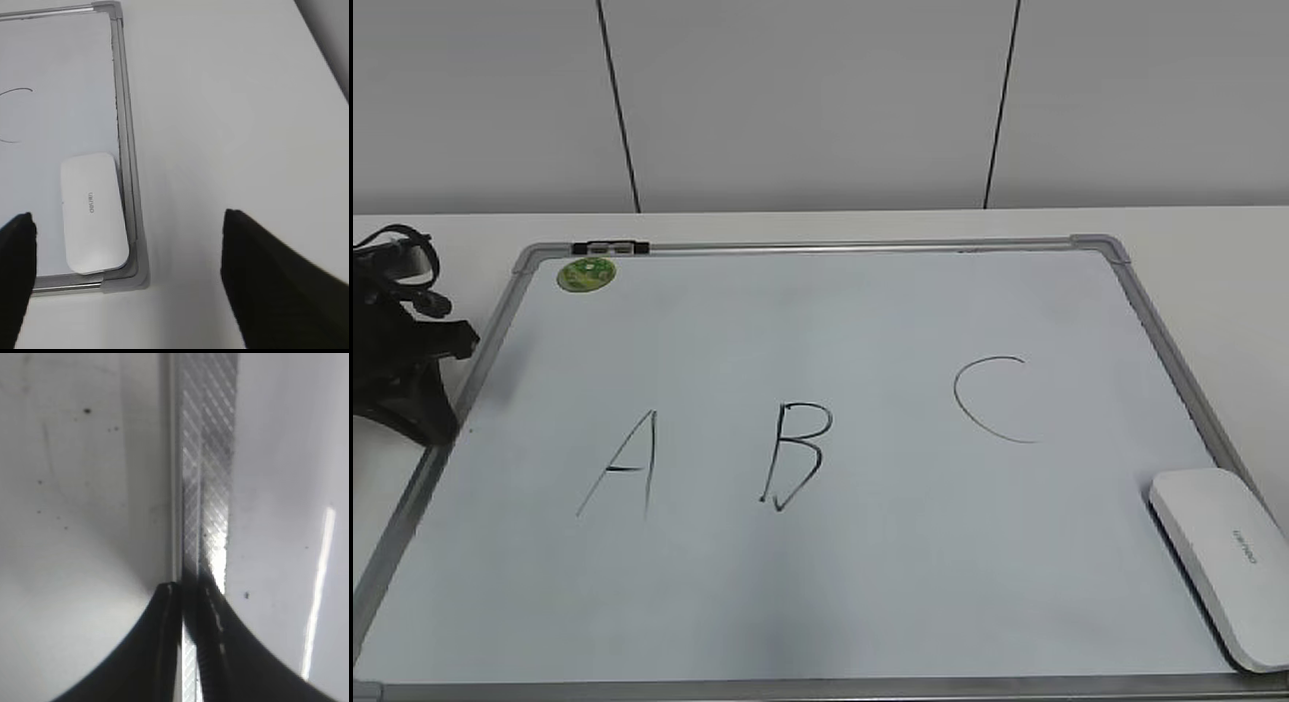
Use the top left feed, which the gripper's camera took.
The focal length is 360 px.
fingertip approach distance the eraser near [91, 212]: 0.190 m
the eraser near [91, 212] left/right of gripper: left
